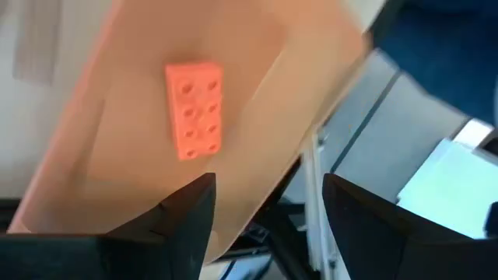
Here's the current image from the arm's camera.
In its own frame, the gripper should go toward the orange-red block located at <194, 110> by 4.9 cm to the left and 1.6 cm up.
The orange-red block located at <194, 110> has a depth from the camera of 17.3 cm.
